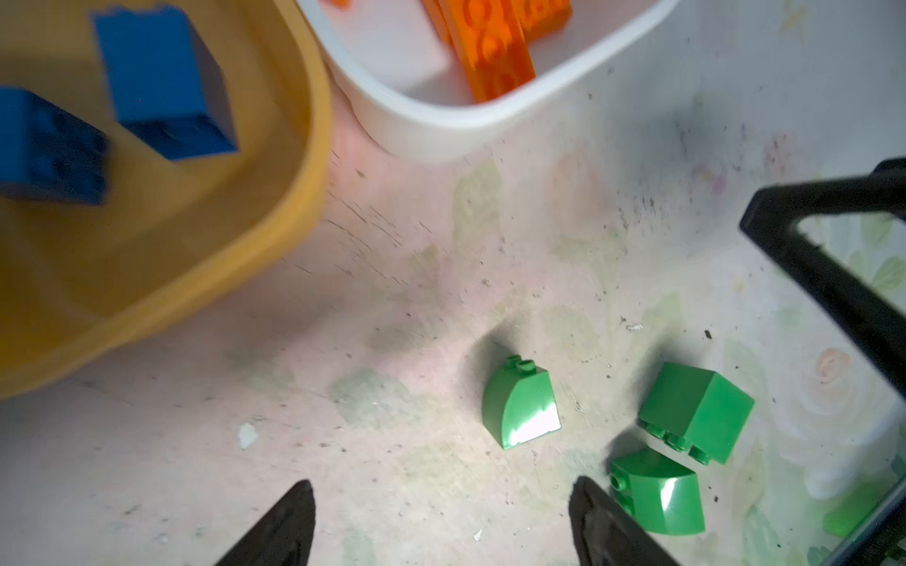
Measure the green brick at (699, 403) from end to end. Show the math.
Actual size ≈ 4.5 cm
Endpoints: (676, 450), (715, 372)
Apparent size = √((715 - 676)² + (450 - 372)²) = 87 px
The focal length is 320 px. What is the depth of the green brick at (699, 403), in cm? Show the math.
Distance from the camera = focal length × actual size / apparent size = 320 × 4.5 / 87 = 16.6 cm
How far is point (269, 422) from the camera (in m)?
0.161
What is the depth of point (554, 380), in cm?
19.0
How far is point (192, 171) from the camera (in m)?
0.150
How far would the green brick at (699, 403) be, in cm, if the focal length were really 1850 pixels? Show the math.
Distance from the camera = focal length × actual size / apparent size = 1850 × 4.5 / 87 = 95.7 cm
